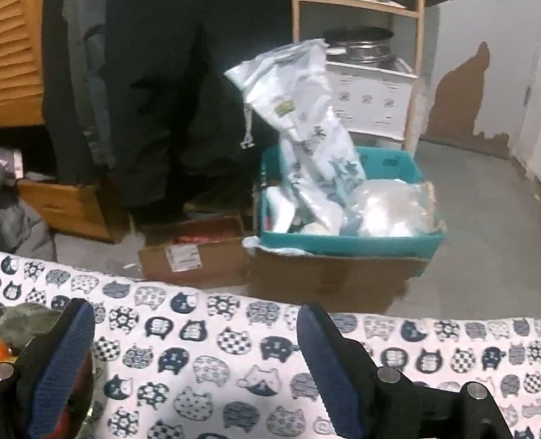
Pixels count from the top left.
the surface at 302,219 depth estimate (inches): 25
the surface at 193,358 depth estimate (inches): 14
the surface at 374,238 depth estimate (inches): 22
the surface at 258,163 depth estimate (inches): 27
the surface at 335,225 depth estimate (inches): 24
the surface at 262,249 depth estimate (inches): 23
